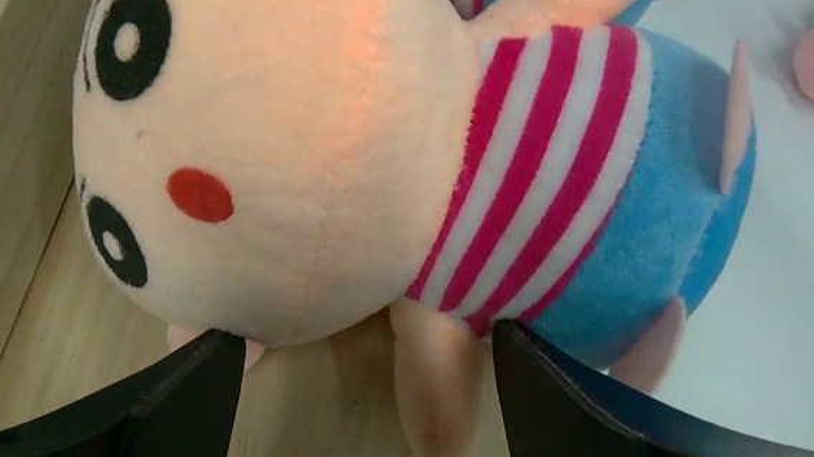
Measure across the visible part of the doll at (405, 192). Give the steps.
Real span ≈ 14.6 cm
Opposite edges: (75, 78), (702, 295)
Span in the image = √((702 − 75)² + (295 − 78)²) = 663 px
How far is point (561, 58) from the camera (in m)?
0.114
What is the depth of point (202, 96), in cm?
10.5
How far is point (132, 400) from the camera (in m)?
0.090
